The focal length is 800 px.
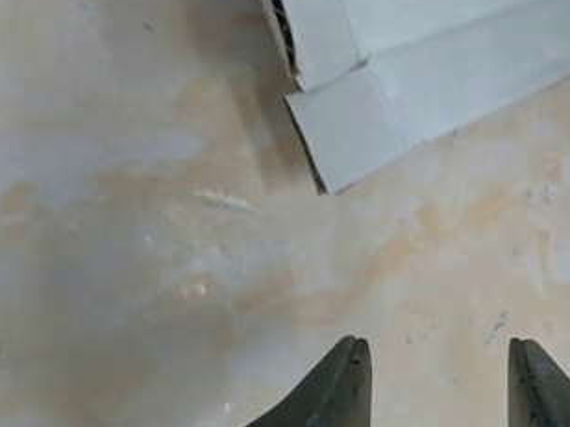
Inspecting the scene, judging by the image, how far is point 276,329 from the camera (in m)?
0.174

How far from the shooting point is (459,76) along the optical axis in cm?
19.8

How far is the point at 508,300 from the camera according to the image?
0.684ft

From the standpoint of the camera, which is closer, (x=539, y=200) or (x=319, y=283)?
(x=319, y=283)

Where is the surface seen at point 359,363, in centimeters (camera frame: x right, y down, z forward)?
(1.3, 2.5, 13.1)

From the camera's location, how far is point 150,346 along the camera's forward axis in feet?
0.529

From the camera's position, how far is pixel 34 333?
5.95 inches

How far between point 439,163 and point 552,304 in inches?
2.22

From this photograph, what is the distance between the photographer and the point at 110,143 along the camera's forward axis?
15.8cm

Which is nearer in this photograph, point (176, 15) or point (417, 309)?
point (176, 15)

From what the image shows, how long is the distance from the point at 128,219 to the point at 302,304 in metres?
0.042

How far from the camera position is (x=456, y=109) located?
0.198m

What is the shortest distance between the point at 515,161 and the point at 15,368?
13.1 cm

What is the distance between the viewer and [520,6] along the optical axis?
0.691ft

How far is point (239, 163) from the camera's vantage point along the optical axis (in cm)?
17.1

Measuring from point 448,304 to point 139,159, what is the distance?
0.085 metres

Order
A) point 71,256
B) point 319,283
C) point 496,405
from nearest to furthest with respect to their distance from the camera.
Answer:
point 71,256 < point 319,283 < point 496,405

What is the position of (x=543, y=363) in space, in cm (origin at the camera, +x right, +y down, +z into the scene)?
(4.2, 2.4, 12.3)

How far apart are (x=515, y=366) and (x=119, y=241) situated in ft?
0.254

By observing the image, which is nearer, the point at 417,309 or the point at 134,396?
the point at 134,396

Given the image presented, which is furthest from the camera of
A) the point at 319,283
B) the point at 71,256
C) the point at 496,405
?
the point at 496,405

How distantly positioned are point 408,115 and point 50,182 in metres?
0.081

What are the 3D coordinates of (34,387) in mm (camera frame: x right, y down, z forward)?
(-44, 31, 151)
